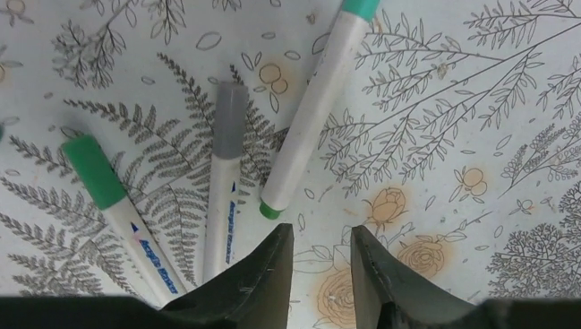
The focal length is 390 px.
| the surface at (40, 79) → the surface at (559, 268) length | 274 mm |
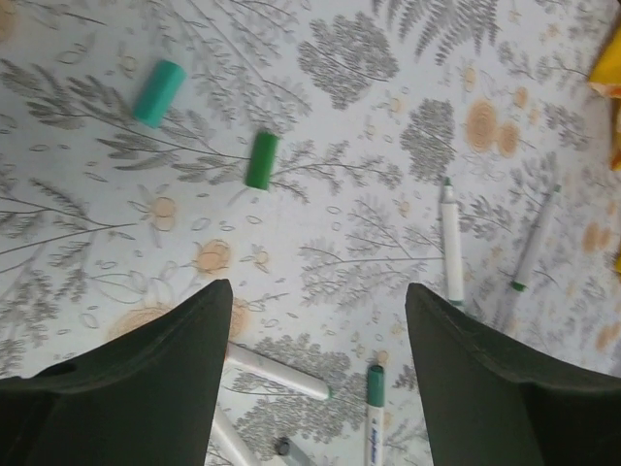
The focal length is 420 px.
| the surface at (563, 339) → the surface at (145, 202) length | 508 mm |
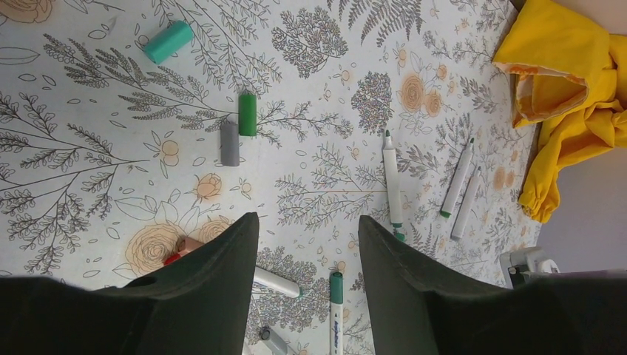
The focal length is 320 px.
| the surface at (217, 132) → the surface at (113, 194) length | 78 mm |
